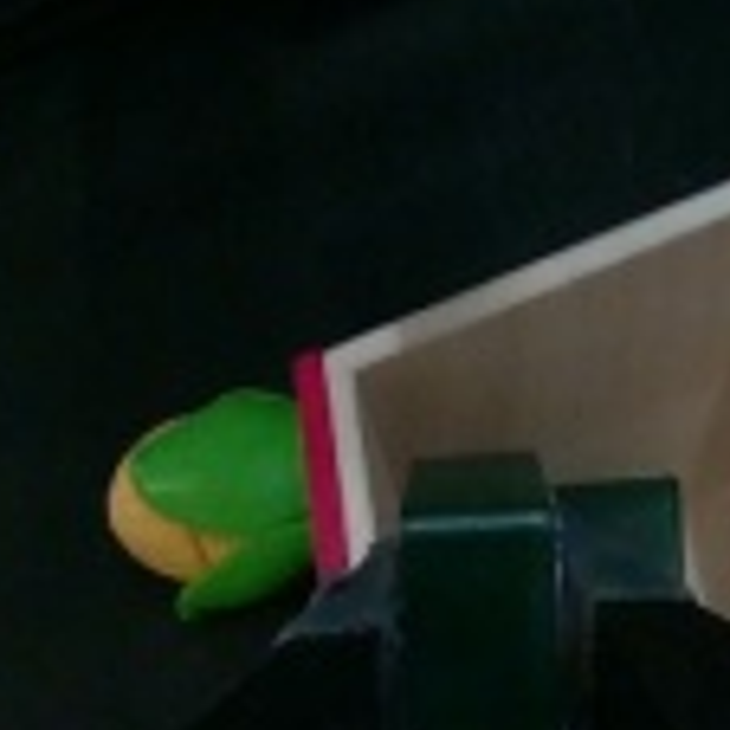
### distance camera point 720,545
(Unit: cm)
The depth is 26.5cm.

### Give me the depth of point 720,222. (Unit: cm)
About 20.3cm from the camera.

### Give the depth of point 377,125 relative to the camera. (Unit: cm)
37.6cm or so.

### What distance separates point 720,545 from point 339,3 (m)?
About 0.230m.

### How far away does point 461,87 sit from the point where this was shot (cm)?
The camera is 37.1cm from point 461,87.

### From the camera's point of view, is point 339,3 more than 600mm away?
No

